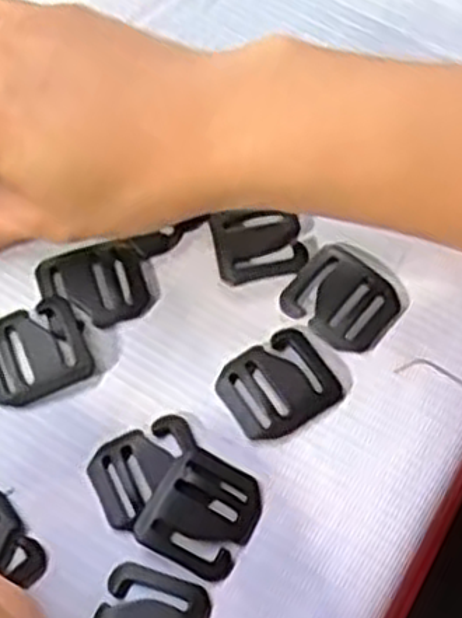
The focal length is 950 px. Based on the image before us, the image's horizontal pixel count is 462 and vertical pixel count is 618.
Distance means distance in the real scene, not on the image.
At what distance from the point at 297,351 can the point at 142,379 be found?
5.2 cm

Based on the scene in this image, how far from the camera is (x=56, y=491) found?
0.993ft

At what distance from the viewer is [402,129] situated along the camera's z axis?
0.880ft

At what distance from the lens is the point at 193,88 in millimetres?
280

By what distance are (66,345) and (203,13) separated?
5.66 inches

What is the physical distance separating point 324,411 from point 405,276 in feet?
0.186

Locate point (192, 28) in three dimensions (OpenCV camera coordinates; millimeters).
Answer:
(-14, -106, 374)

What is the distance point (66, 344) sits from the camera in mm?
320

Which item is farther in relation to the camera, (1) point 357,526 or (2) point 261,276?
(2) point 261,276

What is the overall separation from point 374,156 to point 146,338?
0.332ft

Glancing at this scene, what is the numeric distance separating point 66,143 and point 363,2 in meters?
0.161

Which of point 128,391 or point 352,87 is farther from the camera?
point 128,391

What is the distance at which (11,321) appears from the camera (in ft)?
1.055

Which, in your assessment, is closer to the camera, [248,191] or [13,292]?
[248,191]

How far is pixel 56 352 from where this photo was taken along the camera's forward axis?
317 millimetres

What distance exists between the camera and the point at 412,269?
12.89 inches

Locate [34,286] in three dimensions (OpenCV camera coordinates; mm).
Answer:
(-67, -7, 331)

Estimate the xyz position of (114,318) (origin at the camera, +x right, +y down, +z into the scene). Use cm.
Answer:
(-3.9, 0.4, 32.5)

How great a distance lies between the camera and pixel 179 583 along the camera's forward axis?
0.287m

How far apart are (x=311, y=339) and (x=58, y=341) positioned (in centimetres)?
8.4

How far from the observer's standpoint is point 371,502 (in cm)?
29.6
